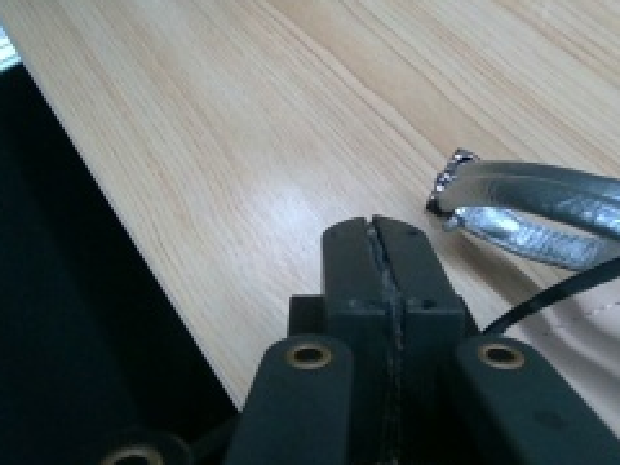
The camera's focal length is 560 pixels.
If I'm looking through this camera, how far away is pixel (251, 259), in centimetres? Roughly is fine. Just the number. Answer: 15
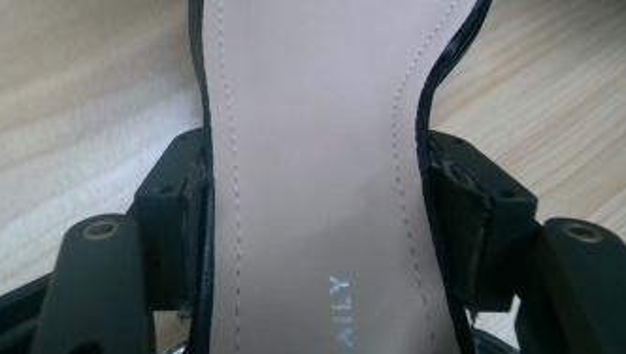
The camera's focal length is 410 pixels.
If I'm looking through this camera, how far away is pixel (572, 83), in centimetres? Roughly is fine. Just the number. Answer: 19
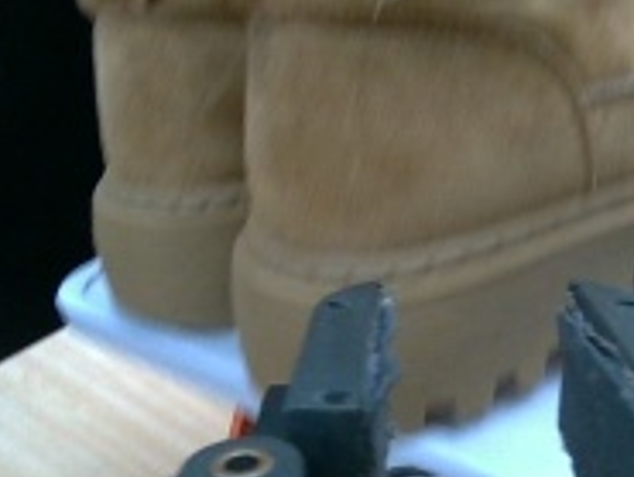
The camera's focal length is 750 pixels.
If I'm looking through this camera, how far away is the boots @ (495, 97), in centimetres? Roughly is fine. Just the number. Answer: 17
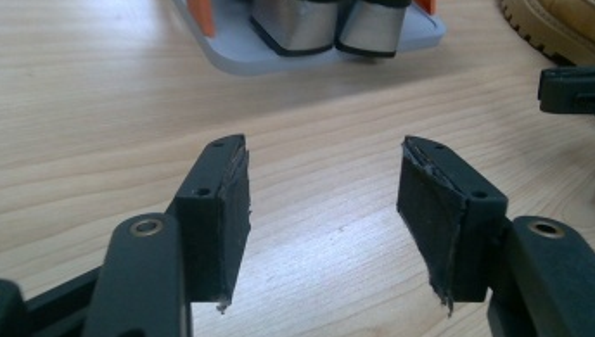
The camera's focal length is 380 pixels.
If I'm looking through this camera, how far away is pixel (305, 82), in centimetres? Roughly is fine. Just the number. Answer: 28
